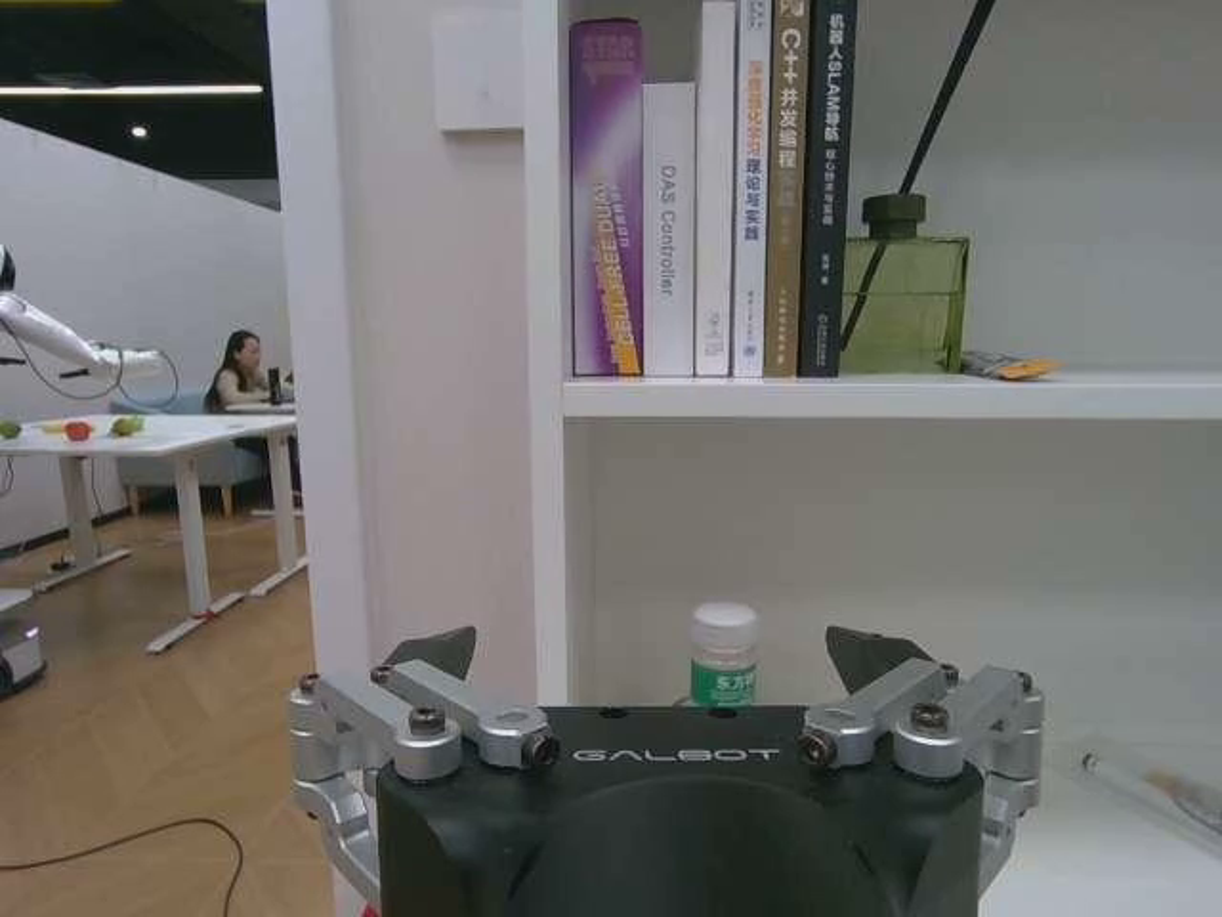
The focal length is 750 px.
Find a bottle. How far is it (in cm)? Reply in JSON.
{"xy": [722, 625], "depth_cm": 44.8}
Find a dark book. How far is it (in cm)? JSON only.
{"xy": [829, 224], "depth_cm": 43.5}
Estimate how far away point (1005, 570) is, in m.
0.661
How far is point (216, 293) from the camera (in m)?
4.940
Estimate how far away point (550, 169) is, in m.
0.384
